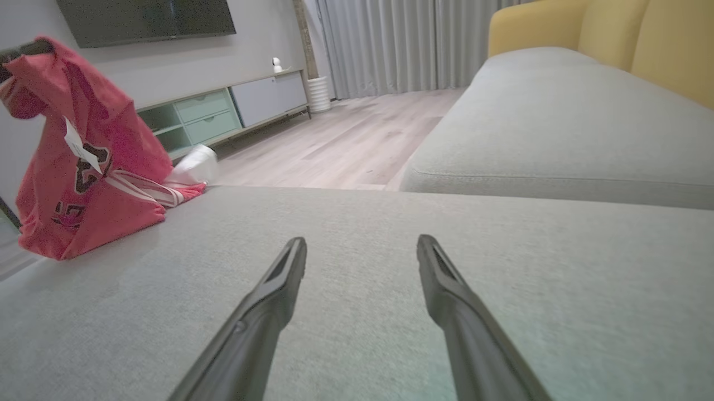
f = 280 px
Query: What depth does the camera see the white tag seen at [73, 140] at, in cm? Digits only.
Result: 28.8
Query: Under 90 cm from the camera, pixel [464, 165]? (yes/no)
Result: yes
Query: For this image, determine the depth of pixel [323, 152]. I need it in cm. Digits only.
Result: 181.8
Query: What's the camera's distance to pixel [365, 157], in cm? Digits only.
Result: 159.9
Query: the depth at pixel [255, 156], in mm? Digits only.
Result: 2036
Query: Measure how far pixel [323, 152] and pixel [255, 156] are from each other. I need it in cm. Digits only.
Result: 58.0
